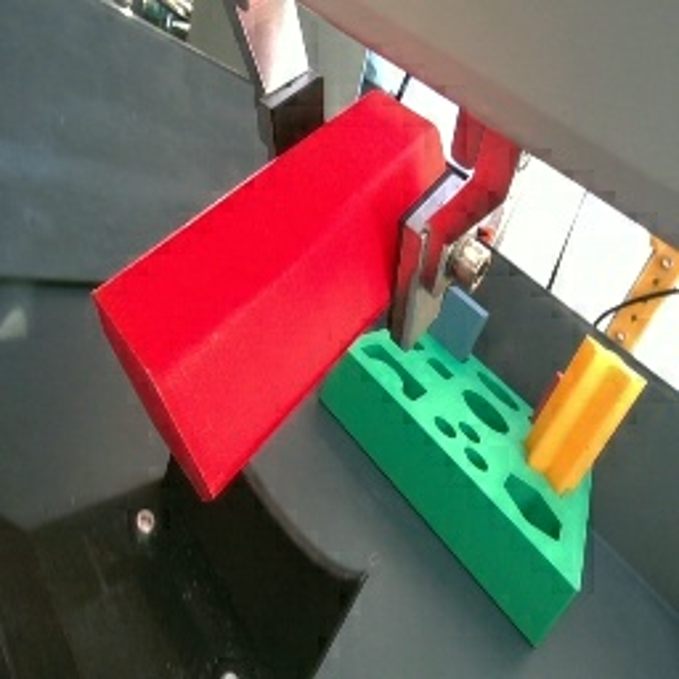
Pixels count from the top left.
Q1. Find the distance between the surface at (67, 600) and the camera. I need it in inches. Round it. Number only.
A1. 7

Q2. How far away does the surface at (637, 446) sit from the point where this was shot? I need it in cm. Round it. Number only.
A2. 46

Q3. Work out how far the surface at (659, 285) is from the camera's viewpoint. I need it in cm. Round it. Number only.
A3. 50

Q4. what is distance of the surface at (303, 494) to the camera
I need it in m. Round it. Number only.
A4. 0.30

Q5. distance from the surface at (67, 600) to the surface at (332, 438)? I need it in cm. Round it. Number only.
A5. 22

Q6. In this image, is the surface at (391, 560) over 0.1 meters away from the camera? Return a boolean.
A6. True

